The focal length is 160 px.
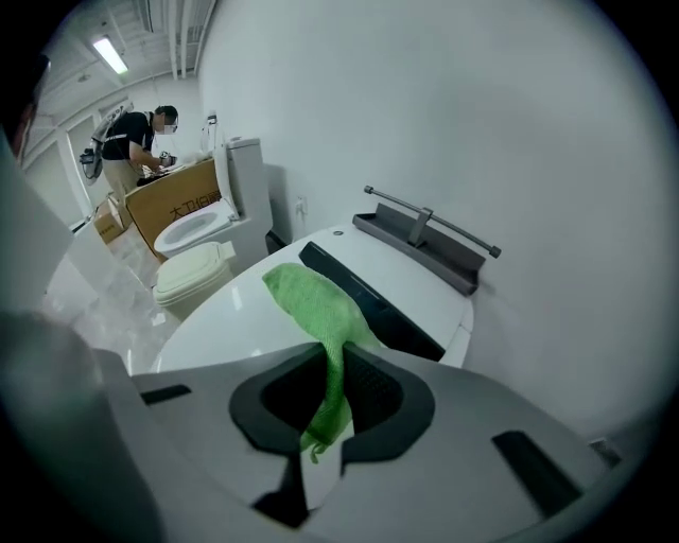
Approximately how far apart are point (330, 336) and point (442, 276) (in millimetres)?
242

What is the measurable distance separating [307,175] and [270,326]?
537mm

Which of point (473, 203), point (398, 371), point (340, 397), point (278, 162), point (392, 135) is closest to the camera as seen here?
point (398, 371)

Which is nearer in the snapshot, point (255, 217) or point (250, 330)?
point (250, 330)

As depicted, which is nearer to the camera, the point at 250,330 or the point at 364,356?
the point at 364,356

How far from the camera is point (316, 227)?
0.657 meters

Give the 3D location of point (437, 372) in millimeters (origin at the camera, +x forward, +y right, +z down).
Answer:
(61, 46, 50)

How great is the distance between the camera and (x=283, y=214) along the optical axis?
84.8 centimetres

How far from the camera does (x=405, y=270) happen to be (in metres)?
0.265

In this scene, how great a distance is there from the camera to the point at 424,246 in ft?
1.088

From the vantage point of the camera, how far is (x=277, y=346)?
0.206 meters

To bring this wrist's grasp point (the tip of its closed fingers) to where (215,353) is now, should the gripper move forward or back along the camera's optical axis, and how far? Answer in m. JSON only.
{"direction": "forward", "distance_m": 0.088}

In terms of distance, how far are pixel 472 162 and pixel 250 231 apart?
0.819 m

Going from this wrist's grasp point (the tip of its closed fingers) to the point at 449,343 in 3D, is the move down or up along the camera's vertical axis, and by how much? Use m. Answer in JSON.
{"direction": "down", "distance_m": 0.050}

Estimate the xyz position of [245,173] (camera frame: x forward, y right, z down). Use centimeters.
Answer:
(53.7, -37.8, -38.3)

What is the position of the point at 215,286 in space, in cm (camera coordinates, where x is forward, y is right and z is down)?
(42.7, -38.6, 5.9)

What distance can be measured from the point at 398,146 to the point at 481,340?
48.8 centimetres

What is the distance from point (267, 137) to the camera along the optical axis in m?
0.609

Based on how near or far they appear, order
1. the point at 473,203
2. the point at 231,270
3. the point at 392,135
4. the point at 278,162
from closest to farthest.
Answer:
the point at 473,203 → the point at 392,135 → the point at 231,270 → the point at 278,162

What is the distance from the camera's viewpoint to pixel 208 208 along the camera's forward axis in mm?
735

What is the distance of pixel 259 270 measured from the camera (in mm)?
304

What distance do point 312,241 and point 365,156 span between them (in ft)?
0.799

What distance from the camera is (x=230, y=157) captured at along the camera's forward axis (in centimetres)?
47.4

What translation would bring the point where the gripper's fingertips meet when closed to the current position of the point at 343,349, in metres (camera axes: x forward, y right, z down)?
(-0.009, 0.010, 0.000)

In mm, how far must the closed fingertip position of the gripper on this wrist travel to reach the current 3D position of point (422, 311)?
167

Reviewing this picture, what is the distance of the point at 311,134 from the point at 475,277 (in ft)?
1.955

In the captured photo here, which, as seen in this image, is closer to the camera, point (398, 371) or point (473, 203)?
point (398, 371)
